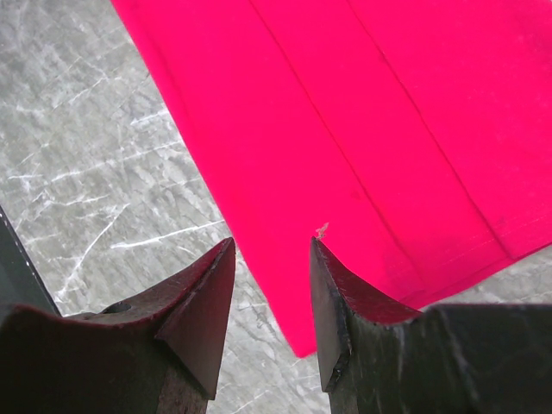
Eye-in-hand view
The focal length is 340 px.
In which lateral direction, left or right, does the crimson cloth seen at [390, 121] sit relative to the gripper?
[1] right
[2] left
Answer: [1]
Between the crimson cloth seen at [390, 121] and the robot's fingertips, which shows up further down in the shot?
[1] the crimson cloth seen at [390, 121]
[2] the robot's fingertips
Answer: [2]
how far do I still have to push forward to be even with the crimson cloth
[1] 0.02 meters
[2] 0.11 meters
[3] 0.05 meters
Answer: [2]
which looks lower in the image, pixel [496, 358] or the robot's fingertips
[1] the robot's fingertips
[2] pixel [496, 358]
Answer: [2]
